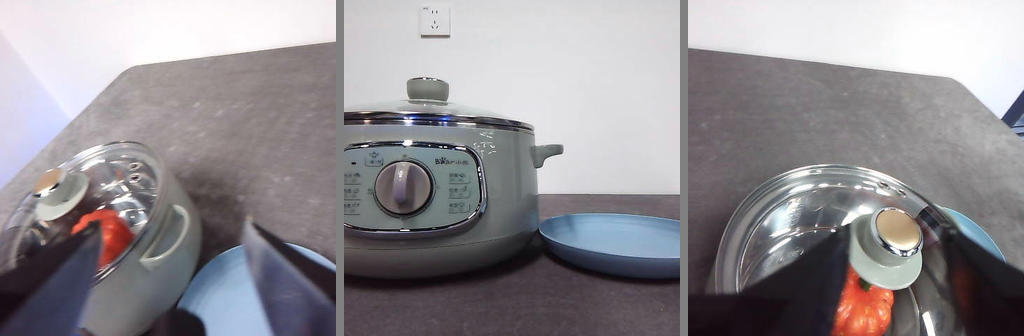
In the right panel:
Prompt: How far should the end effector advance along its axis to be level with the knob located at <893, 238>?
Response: 0.089 m

